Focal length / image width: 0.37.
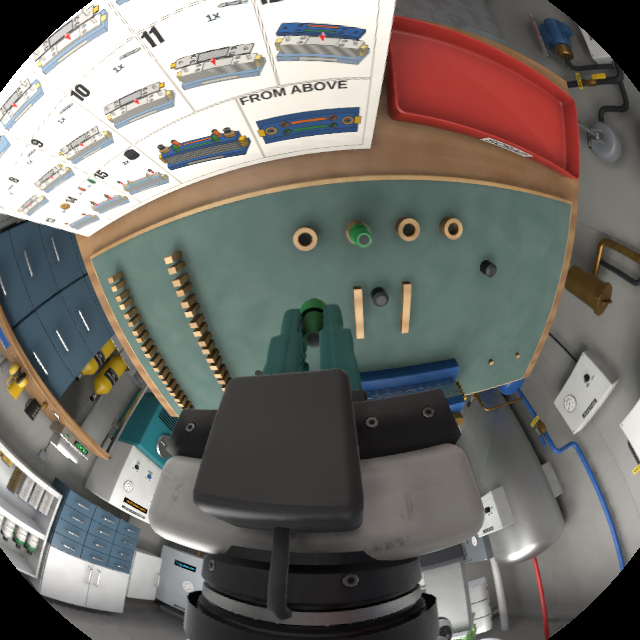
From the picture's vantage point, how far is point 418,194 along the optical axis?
0.707ft

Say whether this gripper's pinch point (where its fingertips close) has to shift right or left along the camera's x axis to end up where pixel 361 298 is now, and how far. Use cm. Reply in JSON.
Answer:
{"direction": "right", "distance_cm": 5.2}

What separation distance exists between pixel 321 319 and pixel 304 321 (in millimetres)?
11

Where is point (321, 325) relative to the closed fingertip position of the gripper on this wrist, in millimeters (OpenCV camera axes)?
(5, 0, -13)

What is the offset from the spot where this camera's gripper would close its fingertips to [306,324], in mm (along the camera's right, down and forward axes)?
(-5, 0, -13)

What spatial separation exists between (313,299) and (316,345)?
0.036m

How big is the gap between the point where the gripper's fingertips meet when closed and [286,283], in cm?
12.8

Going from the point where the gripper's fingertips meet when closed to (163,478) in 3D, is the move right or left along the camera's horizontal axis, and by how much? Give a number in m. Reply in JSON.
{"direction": "left", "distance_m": 0.044}

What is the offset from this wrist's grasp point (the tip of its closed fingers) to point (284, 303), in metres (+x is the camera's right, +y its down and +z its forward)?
(-0.040, -0.023, 0.128)

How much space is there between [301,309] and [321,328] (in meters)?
0.027

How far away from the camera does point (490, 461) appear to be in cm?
95.1

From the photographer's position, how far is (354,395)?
0.275ft

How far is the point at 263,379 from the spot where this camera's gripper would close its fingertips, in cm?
10.4

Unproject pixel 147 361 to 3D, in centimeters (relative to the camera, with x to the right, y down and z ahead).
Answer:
(-31.3, 7.5, 34.5)

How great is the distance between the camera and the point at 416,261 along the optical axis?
0.256m

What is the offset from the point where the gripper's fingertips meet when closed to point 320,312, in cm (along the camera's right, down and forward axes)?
(0.4, -0.8, 0.0)

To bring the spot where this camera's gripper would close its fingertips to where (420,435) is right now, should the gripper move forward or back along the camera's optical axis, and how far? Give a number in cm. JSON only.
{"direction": "back", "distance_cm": 10.1}

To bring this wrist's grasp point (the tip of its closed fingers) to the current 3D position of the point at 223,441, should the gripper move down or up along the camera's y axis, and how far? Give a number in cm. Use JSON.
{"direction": "down", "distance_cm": 2.2}

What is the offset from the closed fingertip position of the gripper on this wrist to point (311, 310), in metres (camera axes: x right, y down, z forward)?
(-0.002, -0.009, -0.001)

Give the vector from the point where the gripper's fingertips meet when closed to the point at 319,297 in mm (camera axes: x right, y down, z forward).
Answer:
(3, -30, 124)
